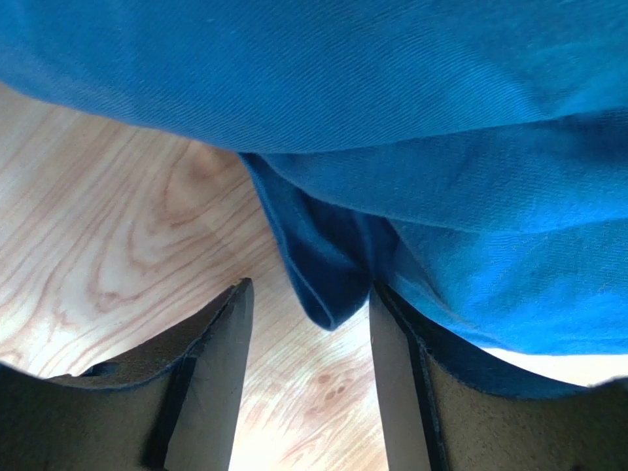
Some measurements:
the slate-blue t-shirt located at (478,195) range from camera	8 centimetres.
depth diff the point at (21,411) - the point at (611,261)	-6 centimetres.
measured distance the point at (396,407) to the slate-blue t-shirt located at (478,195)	5 centimetres.
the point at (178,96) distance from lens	8 centimetres.
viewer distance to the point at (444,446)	6 centimetres.
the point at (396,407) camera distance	10 centimetres.
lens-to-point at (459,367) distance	8 centimetres.
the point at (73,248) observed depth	13 centimetres.
